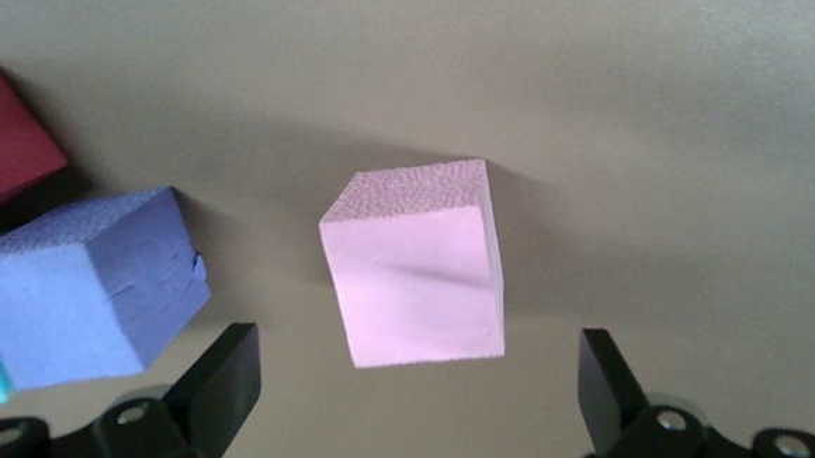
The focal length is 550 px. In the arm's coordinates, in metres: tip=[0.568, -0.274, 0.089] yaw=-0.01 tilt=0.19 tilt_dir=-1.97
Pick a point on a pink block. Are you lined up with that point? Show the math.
Pink block: at (411, 243)
Going straight down, the gripper lands at: (433, 292)
Gap right in the image ≈ -0.008 m
Gap up in the image ≈ 0.020 m
Image right, in the arm's axes = (cos(yaw), sin(yaw)) = (cos(-0.01), sin(-0.01)) = (1.000, -0.010)
Image up, in the arm's axes = (-sin(yaw), cos(yaw)) = (0.010, 1.000)
Move = gap right * image right + gap up * image up = -0.008 * (1.000, -0.010) + 0.020 * (0.010, 1.000) = (-0.008, 0.020) m
Goal = tip + move = (0.568, -0.274) + (-0.008, 0.020) = (0.560, -0.254) m
Distance to move = sqrt((-0.008)^2 + 0.020^2) = 0.022 m
Lined up (within 0.02 m)? 0.022 >= 0.02, so no
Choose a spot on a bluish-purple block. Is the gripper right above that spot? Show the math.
Bluish-purple block: at (104, 277)
Going straight down, the gripper lands at: (433, 292)
Gap right in the image ≈ -0.133 m
Gap up in the image ≈ 0.001 m
Image right, in the arm's axes = (cos(yaw), sin(yaw)) = (cos(-0.01), sin(-0.01)) = (1.000, -0.010)
Image up, in the arm's axes = (-sin(yaw), cos(yaw)) = (0.010, 1.000)
Move = gap right * image right + gap up * image up = -0.133 * (1.000, -0.010) + 0.001 * (0.010, 1.000) = (-0.133, 0.002) m
Goal = tip + move = (0.568, -0.274) + (-0.133, 0.002) = (0.435, -0.272) m
Distance to move = sqrt((-0.133)^2 + 0.002^2) = 0.133 m
Lined up (within 0.02 m)? 0.133 >= 0.02, so no
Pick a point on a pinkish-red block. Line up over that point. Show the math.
Pinkish-red block: at (30, 155)
Going straight down, the gripper lands at: (433, 292)
Gap right in the image ≈ -0.190 m
Gap up in the image ≈ 0.040 m
Image right, in the arm's axes = (cos(yaw), sin(yaw)) = (cos(-0.01), sin(-0.01)) = (1.000, -0.010)
Image up, in the arm's axes = (-sin(yaw), cos(yaw)) = (0.010, 1.000)
Move = gap right * image right + gap up * image up = -0.190 * (1.000, -0.010) + 0.040 * (0.010, 1.000) = (-0.190, 0.042) m
Goal = tip + move = (0.568, -0.274) + (-0.190, 0.042) = (0.378, -0.232) m
Distance to move = sqrt((-0.190)^2 + 0.042^2) = 0.195 m
Lined up before moving (within 0.02 m)? 0.195 >= 0.02, so no
